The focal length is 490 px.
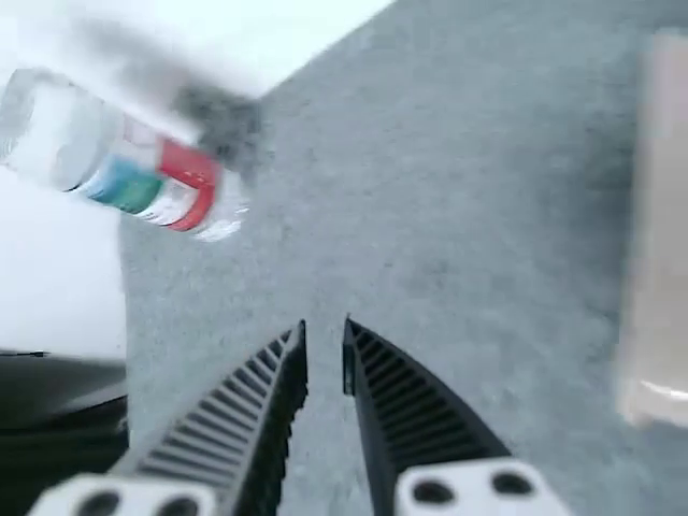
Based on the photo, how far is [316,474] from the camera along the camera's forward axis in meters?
0.289

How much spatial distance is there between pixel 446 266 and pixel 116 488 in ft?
0.722

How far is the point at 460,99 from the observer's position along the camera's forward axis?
290mm

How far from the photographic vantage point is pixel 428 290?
0.890 feet

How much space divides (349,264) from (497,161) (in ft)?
0.348

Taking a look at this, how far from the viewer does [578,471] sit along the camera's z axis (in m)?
0.221

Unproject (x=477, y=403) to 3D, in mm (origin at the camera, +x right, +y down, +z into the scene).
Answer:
(72, 75, 245)

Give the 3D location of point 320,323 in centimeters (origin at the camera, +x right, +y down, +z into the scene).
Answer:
(-0.8, 4.5, 31.7)

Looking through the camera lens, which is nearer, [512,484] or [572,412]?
[512,484]

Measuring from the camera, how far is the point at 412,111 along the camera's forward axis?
12.16 inches

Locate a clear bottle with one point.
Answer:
(118,162)

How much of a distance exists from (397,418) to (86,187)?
26.9 centimetres

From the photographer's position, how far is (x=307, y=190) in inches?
13.53

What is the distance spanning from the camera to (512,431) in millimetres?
236

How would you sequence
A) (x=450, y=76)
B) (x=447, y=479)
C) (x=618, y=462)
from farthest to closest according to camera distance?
(x=450, y=76) → (x=618, y=462) → (x=447, y=479)

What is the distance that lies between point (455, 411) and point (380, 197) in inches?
8.75

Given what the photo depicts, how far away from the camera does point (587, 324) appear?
227 millimetres

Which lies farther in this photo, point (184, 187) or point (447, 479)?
point (184, 187)
